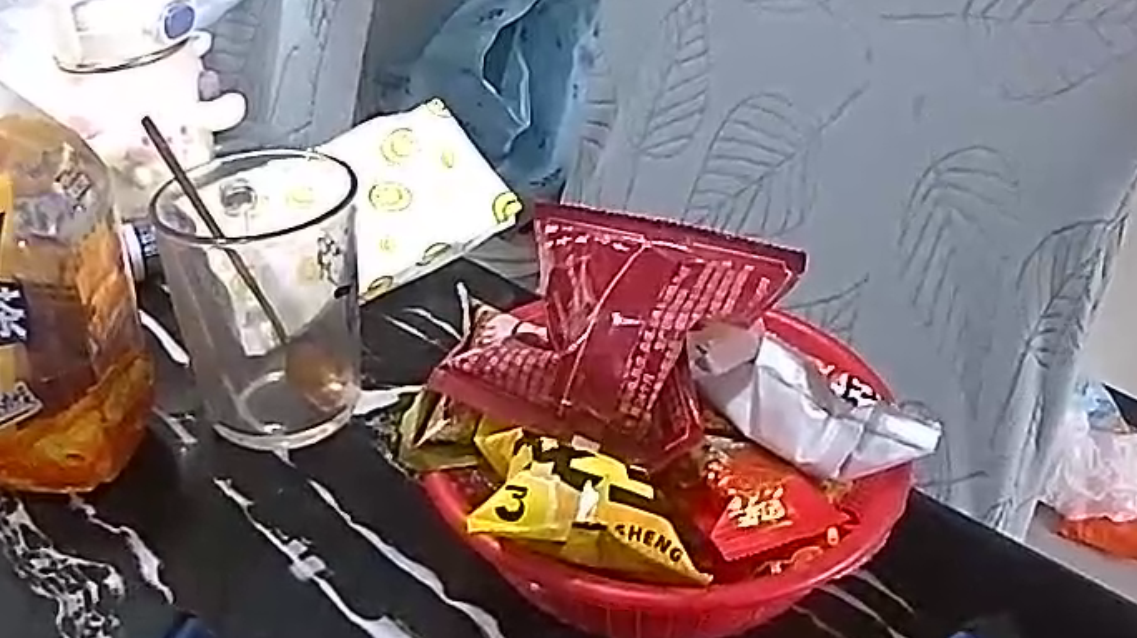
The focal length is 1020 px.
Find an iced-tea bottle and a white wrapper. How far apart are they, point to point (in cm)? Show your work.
Iced-tea bottle: pixel (14, 286), depth ~ 33.6 cm
White wrapper: pixel (815, 394), depth ~ 32.5 cm
Offset in the image plane ~ 28.6 cm
Depth offset = 33.6 - 32.5 = 1.1 cm
Total distance = sqrt(offset in the image plane**2 + depth offset**2) = sqrt(28.6**2 + 1.1**2) = 28.6 cm
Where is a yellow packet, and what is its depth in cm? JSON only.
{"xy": [557, 505], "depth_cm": 29.8}
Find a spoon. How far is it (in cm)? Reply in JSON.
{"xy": [265, 303], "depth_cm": 38.4}
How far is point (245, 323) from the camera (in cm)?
38.8
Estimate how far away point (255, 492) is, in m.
0.410
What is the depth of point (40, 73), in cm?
49.4
